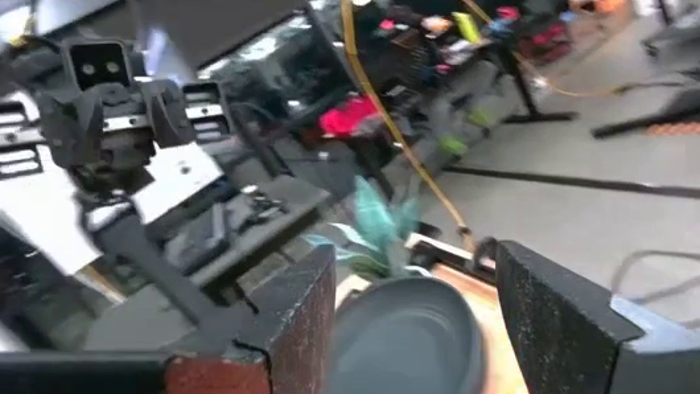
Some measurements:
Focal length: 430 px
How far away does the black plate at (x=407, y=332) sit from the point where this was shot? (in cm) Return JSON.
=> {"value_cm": 40}
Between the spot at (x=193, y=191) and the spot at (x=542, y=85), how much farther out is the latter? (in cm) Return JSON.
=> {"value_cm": 67}
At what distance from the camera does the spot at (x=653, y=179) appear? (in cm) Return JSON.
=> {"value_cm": 200}
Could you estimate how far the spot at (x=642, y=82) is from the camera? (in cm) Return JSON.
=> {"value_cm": 283}
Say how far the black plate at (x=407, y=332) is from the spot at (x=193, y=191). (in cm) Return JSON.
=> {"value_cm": 298}
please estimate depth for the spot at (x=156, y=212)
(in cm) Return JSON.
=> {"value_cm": 306}
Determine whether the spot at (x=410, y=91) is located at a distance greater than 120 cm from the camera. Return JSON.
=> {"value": true}
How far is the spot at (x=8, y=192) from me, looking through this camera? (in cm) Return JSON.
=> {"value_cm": 277}
